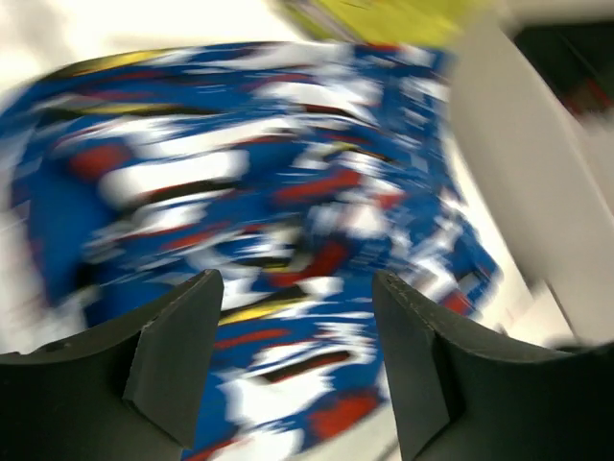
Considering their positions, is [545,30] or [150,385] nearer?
[150,385]

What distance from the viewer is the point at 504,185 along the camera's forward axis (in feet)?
2.24

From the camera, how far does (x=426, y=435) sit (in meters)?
0.08

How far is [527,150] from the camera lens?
0.65 m

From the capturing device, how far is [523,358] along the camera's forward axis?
0.198ft

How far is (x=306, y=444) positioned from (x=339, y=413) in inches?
1.51

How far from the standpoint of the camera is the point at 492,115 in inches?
26.39

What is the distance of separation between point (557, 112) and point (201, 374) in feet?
2.27

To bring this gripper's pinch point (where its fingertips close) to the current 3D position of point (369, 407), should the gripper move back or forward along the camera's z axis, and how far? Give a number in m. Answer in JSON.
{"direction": "forward", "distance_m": 0.177}

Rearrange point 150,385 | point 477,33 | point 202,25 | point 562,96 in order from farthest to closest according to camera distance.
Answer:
point 477,33 → point 202,25 → point 562,96 → point 150,385

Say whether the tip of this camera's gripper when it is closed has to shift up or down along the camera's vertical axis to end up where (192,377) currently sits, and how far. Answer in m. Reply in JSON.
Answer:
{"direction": "down", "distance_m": 0.026}

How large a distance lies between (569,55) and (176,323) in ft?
1.05

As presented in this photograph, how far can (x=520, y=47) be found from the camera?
289 millimetres

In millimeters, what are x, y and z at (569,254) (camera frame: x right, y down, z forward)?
(444, 31, 635)

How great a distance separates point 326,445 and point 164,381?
276 mm

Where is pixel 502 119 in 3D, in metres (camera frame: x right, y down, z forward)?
(0.342, -0.207, 0.662)

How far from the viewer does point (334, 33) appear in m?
0.52

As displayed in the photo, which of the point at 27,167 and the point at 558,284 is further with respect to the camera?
the point at 558,284

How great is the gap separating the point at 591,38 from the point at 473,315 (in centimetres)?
34.3

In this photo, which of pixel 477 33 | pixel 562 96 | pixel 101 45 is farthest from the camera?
pixel 477 33

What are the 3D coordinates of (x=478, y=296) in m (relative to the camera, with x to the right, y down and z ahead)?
(0.234, 0.083, 0.518)

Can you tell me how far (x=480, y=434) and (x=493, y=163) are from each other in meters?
0.72

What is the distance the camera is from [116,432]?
7.0cm

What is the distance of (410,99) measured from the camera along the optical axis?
1.753ft

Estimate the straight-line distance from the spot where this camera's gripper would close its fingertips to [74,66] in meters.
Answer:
0.27

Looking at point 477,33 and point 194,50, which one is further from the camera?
point 477,33

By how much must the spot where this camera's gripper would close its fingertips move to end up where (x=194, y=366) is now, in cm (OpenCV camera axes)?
(-2.9, 2.3, -3.6)
